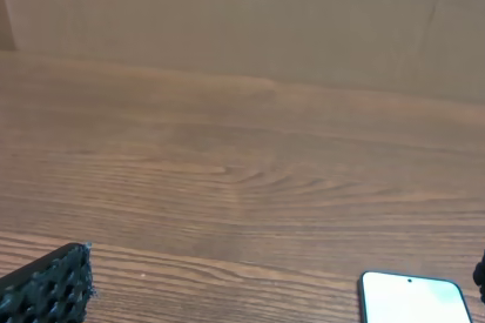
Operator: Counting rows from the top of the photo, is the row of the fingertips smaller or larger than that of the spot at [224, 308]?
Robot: Smaller.
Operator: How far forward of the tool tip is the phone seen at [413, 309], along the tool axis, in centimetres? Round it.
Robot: ~11 cm.
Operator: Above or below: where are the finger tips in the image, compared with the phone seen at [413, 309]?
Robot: Above.
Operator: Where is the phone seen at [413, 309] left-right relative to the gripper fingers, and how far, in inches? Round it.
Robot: Right by 4 in.
